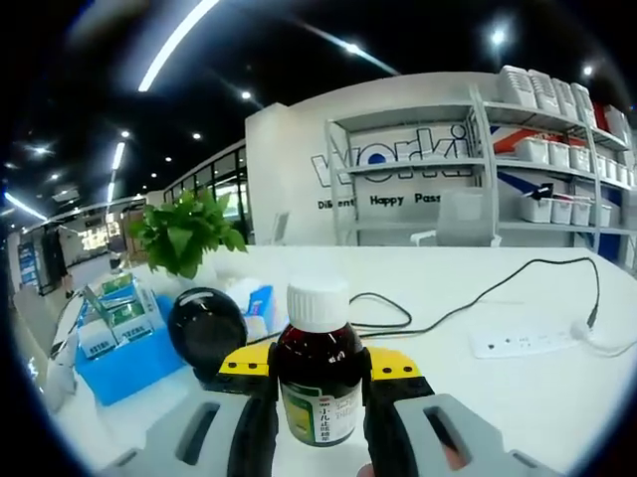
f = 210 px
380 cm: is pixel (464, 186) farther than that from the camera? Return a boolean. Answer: false
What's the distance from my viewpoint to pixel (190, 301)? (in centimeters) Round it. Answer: 17 cm.
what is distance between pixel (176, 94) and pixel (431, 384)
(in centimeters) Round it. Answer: 355 cm or so.
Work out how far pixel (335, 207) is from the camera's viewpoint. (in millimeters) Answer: I'd say 2106 mm.
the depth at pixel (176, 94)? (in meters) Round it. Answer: It's about 1.79 m away.
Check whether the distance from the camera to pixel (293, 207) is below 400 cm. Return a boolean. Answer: true
